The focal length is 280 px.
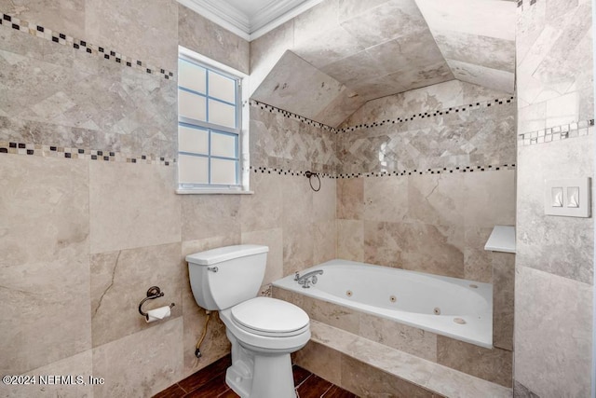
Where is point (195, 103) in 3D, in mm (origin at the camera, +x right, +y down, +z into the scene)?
(-745, -687, 2000)

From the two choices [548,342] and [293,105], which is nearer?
[548,342]

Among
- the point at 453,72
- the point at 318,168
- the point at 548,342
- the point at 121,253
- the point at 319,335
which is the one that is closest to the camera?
the point at 548,342

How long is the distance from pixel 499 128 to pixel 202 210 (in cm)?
238

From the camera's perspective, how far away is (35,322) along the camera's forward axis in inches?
50.6

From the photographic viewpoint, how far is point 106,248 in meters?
1.49

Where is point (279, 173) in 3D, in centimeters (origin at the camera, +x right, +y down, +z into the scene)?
(-16, -23, 248)

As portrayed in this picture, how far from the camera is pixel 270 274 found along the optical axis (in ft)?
7.79

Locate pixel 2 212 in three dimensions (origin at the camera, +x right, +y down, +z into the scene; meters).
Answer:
(-1.29, 0.06, 1.21)

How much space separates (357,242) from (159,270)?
1.98m

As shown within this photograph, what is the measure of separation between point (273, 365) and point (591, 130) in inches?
67.9

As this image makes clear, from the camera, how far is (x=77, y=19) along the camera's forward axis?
4.59 feet

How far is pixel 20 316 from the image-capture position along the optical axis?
1.25m

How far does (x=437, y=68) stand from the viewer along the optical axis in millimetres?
2209

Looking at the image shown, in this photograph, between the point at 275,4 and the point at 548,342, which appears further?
the point at 275,4

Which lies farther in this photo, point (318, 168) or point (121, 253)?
point (318, 168)

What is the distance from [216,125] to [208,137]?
12cm

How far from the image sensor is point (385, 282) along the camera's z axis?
8.54ft

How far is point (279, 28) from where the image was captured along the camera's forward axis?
2.06 meters

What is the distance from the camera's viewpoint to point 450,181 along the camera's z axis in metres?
2.44

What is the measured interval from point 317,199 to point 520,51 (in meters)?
2.01

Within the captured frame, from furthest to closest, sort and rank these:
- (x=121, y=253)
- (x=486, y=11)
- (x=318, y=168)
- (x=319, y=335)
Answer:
(x=318, y=168)
(x=319, y=335)
(x=121, y=253)
(x=486, y=11)

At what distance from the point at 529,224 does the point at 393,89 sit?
1.95 m
